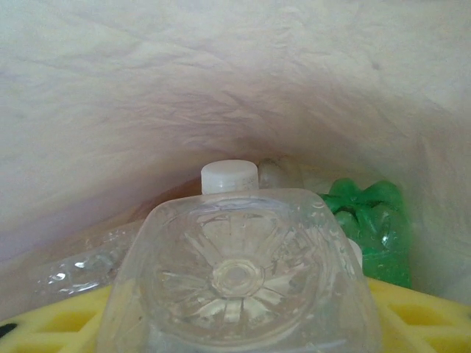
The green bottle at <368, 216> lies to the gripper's right.
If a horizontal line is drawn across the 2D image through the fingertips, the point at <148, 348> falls below it.
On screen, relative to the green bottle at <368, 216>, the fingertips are lower.
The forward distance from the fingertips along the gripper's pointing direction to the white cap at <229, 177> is 4.4 centimeters.
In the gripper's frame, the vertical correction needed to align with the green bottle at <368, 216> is 2.1 centimeters down.
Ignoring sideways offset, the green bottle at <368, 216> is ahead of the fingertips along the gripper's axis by 7.6 centimeters.
